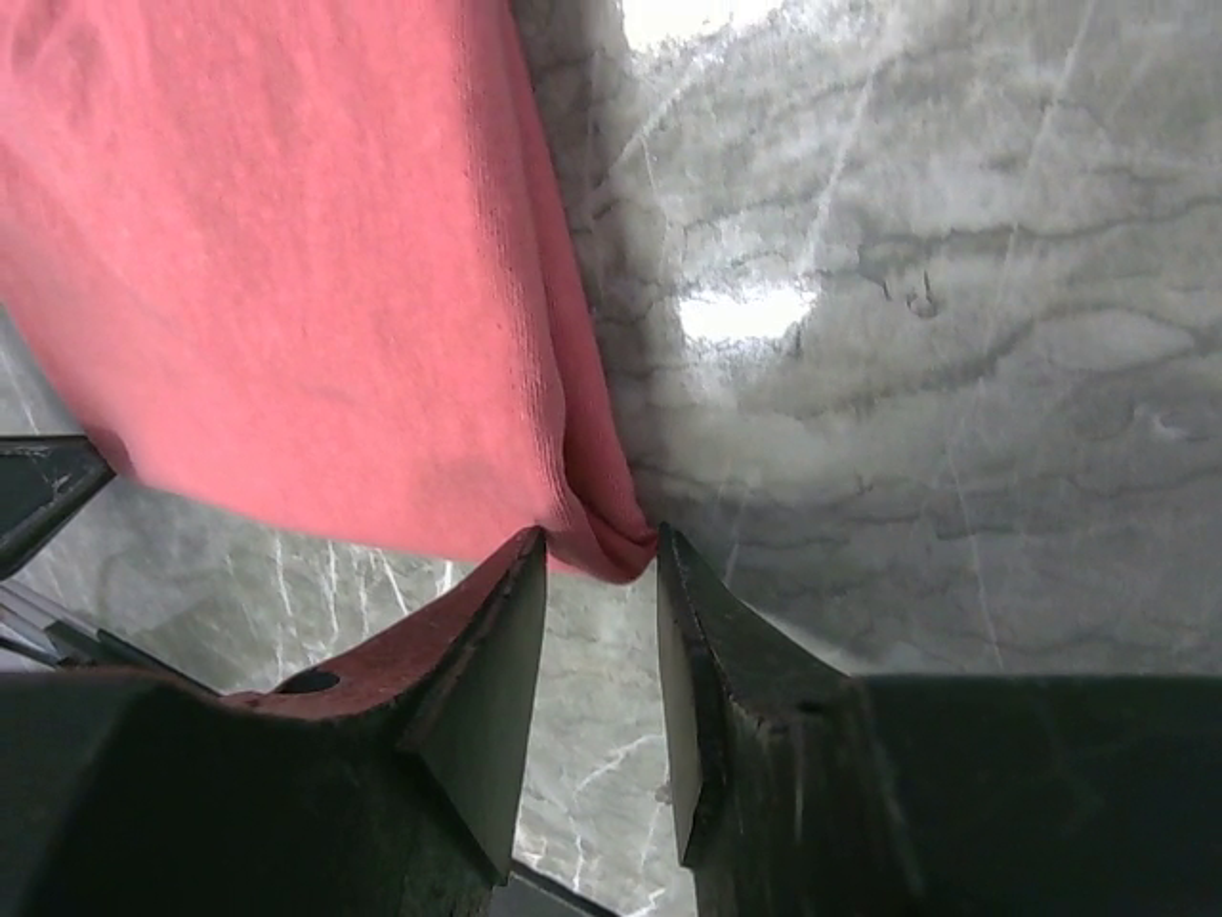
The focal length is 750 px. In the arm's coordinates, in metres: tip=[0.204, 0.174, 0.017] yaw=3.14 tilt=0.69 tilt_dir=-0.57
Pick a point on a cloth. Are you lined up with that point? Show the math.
Cloth: pixel (291, 281)
Going straight down, the gripper lands at: (599, 547)
Gap right in the picture ≈ -0.071 m
Gap up in the picture ≈ 0.045 m
Picture right, in the arm's axes = (cos(yaw), sin(yaw)) = (cos(3.14), sin(3.14)) = (-1.000, 0.002)
Picture up, in the arm's axes = (-sin(yaw), cos(yaw)) = (-0.002, -1.000)
Move = gap right × picture right + gap up × picture up = -0.071 × (-1.000, 0.002) + 0.045 × (-0.002, -1.000) = (0.071, -0.045) m
Goal = tip + move = (0.204, 0.174) + (0.071, -0.045) = (0.275, 0.129) m
Distance to move = √(0.071² + (-0.045)²) = 0.084 m
Lined up (within 0.02 m)? 0.084 ≥ 0.02, so no
